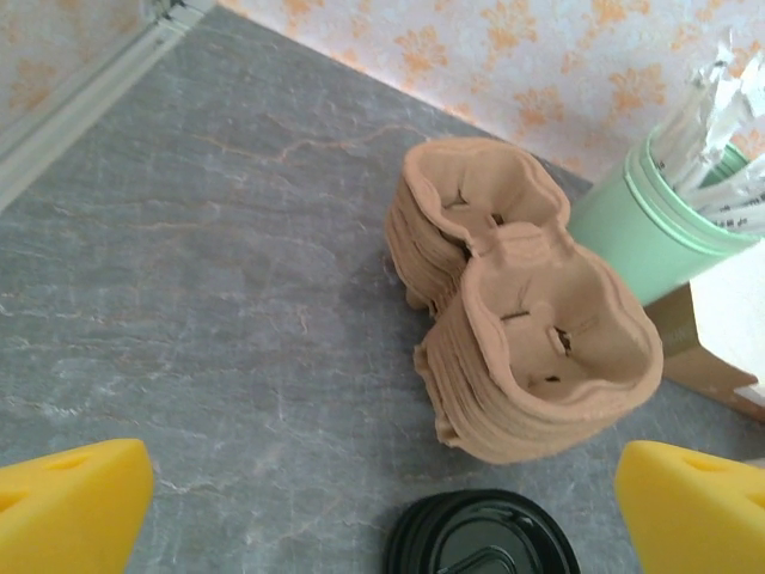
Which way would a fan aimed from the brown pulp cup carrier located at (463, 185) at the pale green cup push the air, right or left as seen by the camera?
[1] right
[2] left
[1] right
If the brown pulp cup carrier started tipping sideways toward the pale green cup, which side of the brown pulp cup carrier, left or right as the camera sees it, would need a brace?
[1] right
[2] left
[1] right
